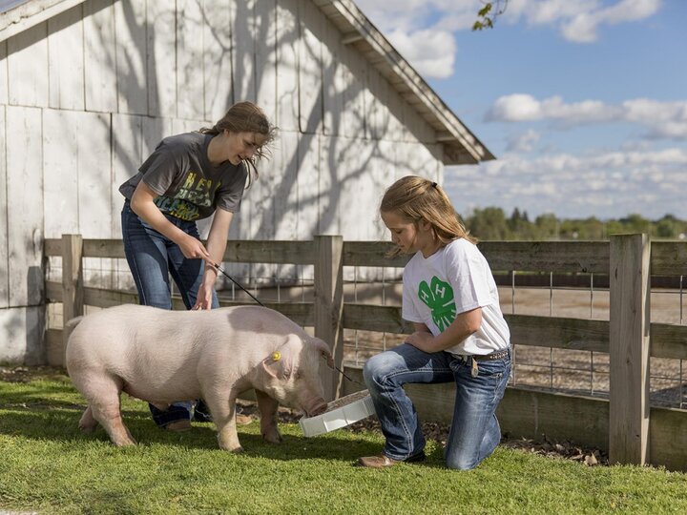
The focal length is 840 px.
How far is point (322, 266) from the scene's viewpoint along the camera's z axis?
6.31 metres

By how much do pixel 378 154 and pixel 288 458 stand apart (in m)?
8.66

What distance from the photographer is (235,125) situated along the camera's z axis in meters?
5.08

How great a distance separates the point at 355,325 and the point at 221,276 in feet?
15.7

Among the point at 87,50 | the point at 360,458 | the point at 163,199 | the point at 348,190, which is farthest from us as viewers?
the point at 348,190

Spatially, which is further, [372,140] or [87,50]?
[372,140]

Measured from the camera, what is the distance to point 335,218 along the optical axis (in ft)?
40.8

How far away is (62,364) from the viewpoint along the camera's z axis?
9023mm

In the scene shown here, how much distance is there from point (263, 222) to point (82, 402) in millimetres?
5044

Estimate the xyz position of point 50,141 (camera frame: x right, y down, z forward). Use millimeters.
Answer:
(-3207, -1267, 9195)

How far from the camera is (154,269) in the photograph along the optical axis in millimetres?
5434

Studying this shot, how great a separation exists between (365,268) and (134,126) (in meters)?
4.30

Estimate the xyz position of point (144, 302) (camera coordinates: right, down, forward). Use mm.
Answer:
(-1296, 295, 5480)

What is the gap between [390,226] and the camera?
4.47 m

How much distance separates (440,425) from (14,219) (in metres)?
5.43

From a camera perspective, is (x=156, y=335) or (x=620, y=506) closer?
(x=620, y=506)

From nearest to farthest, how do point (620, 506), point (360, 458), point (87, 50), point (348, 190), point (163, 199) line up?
point (620, 506)
point (360, 458)
point (163, 199)
point (87, 50)
point (348, 190)

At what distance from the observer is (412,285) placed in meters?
4.62

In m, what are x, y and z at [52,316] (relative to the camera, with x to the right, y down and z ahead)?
(-3.22, 0.65, 9.32)

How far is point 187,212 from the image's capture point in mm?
5461

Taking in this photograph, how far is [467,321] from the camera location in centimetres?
422

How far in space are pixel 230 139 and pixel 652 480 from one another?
305 centimetres

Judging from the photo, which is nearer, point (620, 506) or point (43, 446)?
point (620, 506)
